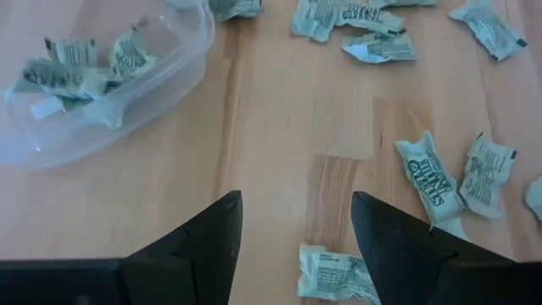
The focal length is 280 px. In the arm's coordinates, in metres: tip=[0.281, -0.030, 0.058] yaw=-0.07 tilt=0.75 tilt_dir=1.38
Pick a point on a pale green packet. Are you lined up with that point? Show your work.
Pale green packet: pixel (434, 182)
Spot straight below the gripper: (280, 224)
Offset right in the image ≈ 0.095 m
Offset up in the image ≈ 0.025 m
Image right, in the arm's axes = (cos(yaw), sin(yaw)) = (cos(-0.07), sin(-0.07)) = (0.998, -0.070)
Image up, in the arm's axes = (-sin(yaw), cos(yaw)) = (0.070, 0.998)
Move = offset right × image right + offset up × image up = 0.095 × (0.998, -0.070) + 0.025 × (0.070, 0.998) = (0.097, 0.018) m
Goal = tip + move = (0.281, -0.030) + (0.097, 0.018) = (0.378, -0.012) m
Length of the move = √(0.097² + 0.018²) = 0.099 m
Lined up (within 0.02 m)? 0.099 ≥ 0.02, so no
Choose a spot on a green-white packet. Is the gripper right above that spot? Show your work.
Green-white packet: pixel (377, 47)
Spot straight below the gripper: (280, 224)
Offset right in the image ≈ 0.069 m
Offset up in the image ≈ 0.124 m
Image right, in the arm's axes = (cos(yaw), sin(yaw)) = (cos(-0.07), sin(-0.07)) = (0.998, -0.070)
Image up, in the arm's axes = (-sin(yaw), cos(yaw)) = (0.070, 0.998)
Move = offset right × image right + offset up × image up = 0.069 × (0.998, -0.070) + 0.124 × (0.070, 0.998) = (0.078, 0.119) m
Goal = tip + move = (0.281, -0.030) + (0.078, 0.119) = (0.359, 0.089) m
Length of the move = √(0.078² + 0.119²) = 0.142 m
Lined up (within 0.02 m)? 0.142 ≥ 0.02, so no
